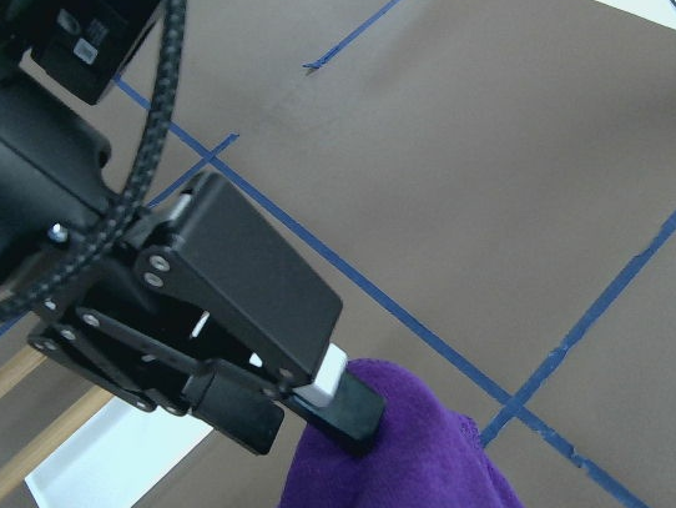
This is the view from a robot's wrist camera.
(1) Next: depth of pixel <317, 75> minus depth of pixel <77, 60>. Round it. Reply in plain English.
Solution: Seen from the camera, pixel <317, 75> lies further off than pixel <77, 60> by about 45 centimetres.
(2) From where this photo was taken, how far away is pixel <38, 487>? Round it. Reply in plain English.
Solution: The camera sees pixel <38, 487> at a depth of 48 centimetres.
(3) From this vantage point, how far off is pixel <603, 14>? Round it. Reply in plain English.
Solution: From the viewpoint of this photo, pixel <603, 14> is 62 centimetres away.
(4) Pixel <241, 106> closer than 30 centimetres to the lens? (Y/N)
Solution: N.
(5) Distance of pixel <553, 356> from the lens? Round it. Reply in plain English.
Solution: Pixel <553, 356> lies at roughly 44 centimetres from the camera.
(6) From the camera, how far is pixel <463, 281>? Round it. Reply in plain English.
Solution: The z-distance from the camera to pixel <463, 281> is 49 centimetres.
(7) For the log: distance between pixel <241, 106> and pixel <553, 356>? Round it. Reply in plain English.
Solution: Pixel <241, 106> and pixel <553, 356> sit about 43 centimetres from each other.
